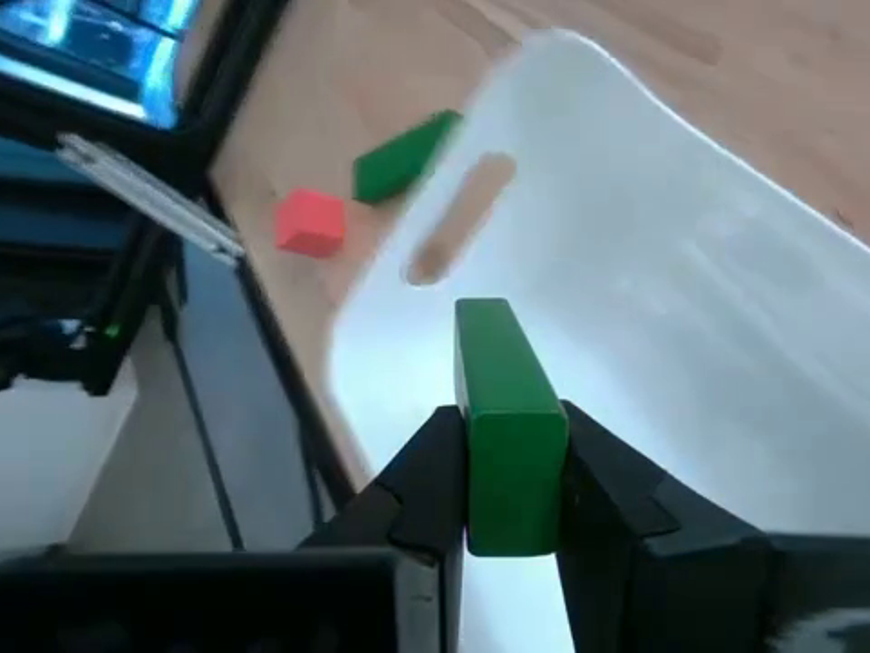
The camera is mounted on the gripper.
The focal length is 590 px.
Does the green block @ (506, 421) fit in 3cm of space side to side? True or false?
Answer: true
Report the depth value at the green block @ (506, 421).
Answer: approx. 8.5cm
